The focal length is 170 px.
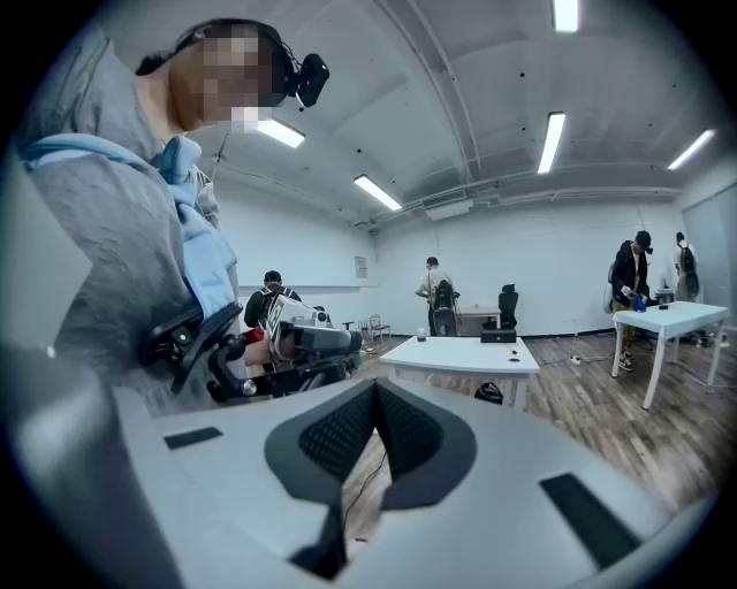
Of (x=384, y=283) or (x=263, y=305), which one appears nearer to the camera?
(x=263, y=305)

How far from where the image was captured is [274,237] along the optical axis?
256.8 centimetres

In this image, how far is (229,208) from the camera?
1.959 meters

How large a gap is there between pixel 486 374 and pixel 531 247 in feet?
11.719

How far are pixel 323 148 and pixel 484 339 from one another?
117.44 inches

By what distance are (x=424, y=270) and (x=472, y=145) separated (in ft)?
9.059

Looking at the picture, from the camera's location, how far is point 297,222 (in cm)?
293.3

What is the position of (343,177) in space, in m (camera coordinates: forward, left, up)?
(2.727, 0.548, 2.046)

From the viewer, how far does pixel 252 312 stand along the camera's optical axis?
4.727ft

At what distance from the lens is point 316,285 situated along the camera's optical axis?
320.5 cm

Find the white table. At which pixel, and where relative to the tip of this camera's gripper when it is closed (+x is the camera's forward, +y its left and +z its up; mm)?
(461, 354), offset (861, -534, -324)

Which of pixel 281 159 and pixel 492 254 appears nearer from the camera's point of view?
pixel 281 159

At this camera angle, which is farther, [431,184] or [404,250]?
[404,250]

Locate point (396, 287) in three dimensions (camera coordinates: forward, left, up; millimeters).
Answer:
(4522, -576, 162)

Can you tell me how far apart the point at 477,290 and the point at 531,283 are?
1.140 meters

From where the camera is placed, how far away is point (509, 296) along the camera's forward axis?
282.2cm

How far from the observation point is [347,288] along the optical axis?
3918 mm

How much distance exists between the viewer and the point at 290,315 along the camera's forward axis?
267mm
